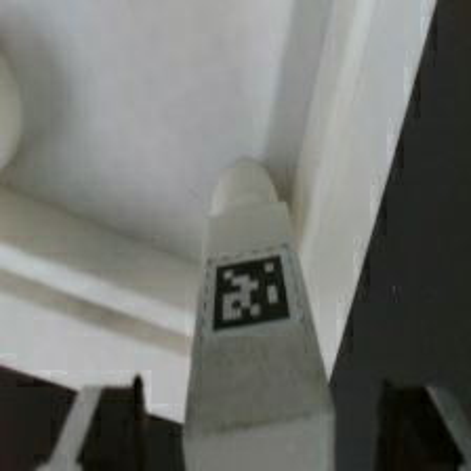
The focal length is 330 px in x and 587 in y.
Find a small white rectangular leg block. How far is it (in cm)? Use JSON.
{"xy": [259, 394], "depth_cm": 7.0}
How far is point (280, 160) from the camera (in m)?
0.149
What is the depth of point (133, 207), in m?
0.149
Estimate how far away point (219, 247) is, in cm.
10.8
